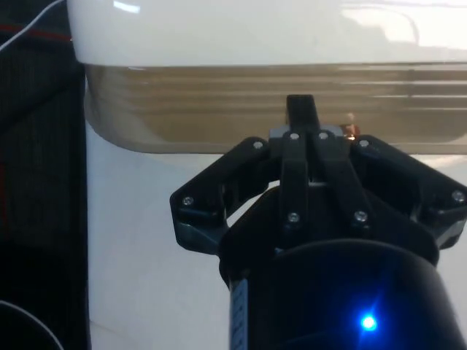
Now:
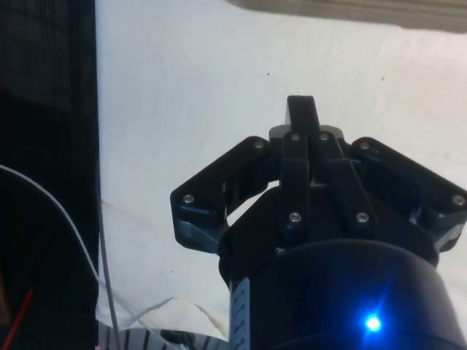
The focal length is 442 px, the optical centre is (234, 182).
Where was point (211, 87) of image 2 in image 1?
hidden
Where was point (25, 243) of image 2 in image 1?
out of view
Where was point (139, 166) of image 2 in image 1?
[122, 292]
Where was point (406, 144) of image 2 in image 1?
hidden
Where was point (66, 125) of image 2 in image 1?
[64, 268]
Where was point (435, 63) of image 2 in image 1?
hidden
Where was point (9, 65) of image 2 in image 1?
[16, 217]
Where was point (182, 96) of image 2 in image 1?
[156, 229]
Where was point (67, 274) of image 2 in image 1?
out of view
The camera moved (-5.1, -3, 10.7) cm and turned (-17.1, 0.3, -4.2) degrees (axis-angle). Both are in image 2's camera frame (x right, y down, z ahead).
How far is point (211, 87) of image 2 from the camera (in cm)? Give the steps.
Same point in image 1: hidden, so can't triangulate
Depth by eye ≈ 48.2 cm
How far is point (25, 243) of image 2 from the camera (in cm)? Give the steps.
Same point in image 1: out of view, so can't triangulate
Depth by eye ≈ 114.9 cm
